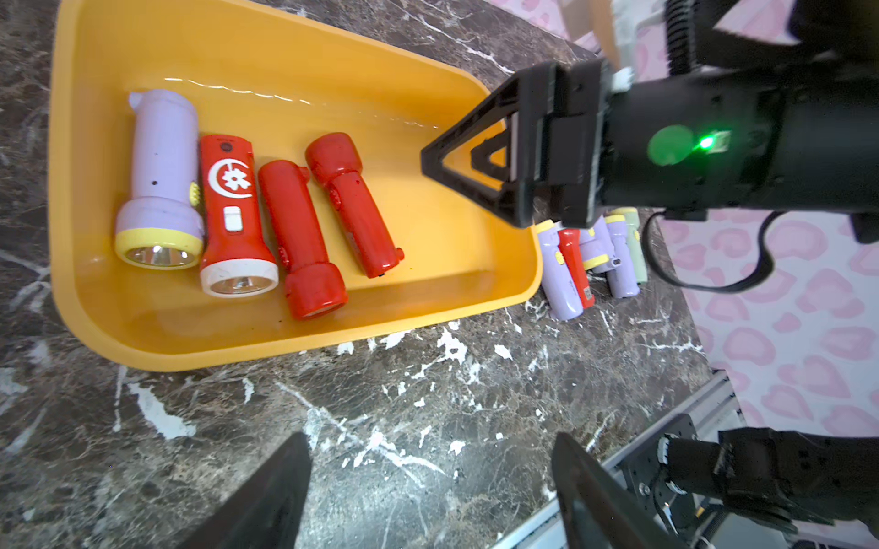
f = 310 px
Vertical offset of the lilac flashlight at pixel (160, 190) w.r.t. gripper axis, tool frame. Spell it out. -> Up: four centimetres.
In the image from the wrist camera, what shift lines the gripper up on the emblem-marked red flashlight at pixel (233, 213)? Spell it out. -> Left: fourteen centimetres / up: two centimetres.
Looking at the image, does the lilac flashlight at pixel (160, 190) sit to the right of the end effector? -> No.
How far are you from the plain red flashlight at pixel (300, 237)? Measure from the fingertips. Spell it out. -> Nineteen centimetres.
